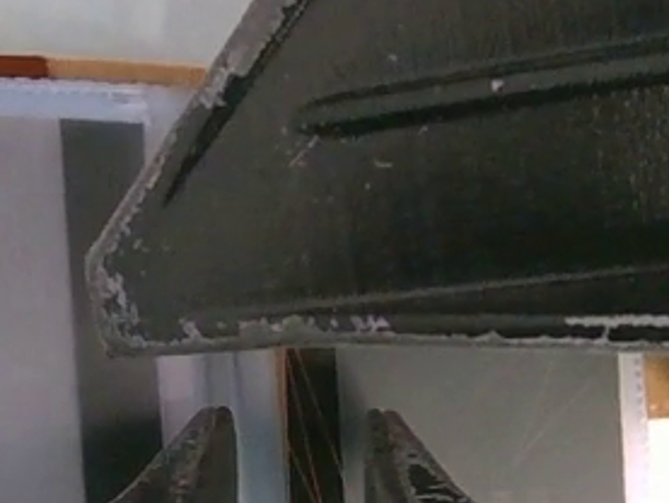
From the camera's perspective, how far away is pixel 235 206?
0.367 feet

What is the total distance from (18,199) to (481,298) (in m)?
0.067

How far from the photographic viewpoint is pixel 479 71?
100 mm

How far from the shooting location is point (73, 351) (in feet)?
0.456

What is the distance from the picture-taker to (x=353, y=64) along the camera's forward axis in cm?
10.4

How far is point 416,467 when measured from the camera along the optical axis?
11.8 centimetres

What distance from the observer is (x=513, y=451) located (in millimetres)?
164

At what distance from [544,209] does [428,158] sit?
0.012 m

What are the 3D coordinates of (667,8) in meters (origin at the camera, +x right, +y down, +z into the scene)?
(0.029, -0.021, 0.094)

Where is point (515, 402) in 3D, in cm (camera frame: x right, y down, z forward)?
(2.9, 2.4, 16.5)

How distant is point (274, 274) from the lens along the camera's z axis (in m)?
0.112

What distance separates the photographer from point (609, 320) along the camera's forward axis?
0.315 feet

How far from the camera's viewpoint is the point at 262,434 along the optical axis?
0.152 m

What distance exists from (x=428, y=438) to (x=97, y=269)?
64 mm

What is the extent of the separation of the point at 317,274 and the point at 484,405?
0.062 metres

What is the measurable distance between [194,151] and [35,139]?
0.039 meters

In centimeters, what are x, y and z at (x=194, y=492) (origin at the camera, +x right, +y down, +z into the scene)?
(-1.5, 2.6, 10.8)
